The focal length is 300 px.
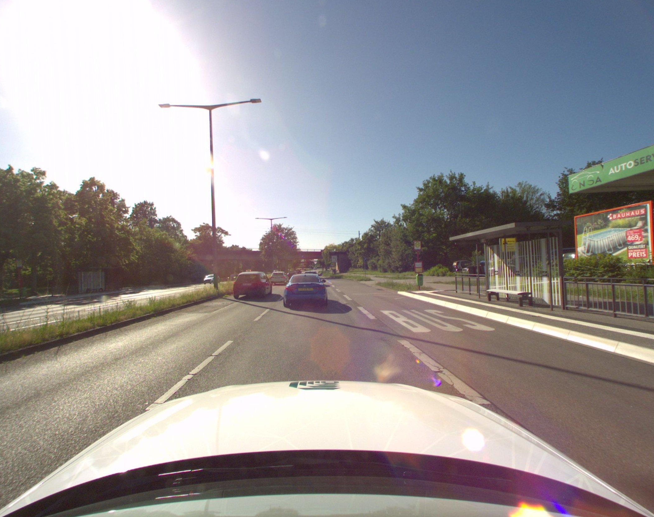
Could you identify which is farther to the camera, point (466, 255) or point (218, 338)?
point (466, 255)

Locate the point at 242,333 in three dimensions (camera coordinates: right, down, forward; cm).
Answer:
(-210, 183, 734)

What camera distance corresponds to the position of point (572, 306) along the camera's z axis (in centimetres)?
968

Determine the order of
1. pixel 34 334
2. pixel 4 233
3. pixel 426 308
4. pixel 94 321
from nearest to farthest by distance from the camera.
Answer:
pixel 34 334 < pixel 94 321 < pixel 426 308 < pixel 4 233

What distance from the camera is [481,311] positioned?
33.2ft

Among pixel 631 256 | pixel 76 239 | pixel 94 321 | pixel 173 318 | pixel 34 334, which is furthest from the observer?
pixel 76 239

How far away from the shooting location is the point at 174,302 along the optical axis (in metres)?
12.7

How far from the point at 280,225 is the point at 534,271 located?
55.8 meters

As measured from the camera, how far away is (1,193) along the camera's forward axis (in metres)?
27.9

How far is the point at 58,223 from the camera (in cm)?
3194

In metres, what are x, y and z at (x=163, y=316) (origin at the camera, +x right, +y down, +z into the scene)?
(-5.95, 2.10, 10.64)

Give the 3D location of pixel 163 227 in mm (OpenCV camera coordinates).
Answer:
(-39710, -7369, 71820)

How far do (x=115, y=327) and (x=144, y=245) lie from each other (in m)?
44.6

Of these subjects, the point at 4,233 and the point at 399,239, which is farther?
the point at 399,239

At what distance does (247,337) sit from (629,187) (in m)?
23.4

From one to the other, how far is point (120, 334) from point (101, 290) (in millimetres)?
30127

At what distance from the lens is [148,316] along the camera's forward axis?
1004 cm

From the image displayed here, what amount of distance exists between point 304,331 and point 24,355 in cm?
567

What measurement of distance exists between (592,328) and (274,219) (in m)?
57.2

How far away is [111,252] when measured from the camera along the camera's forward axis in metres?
34.3

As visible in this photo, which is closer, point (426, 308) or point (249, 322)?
point (249, 322)

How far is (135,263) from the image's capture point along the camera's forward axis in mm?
38212

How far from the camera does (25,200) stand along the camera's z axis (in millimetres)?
26709
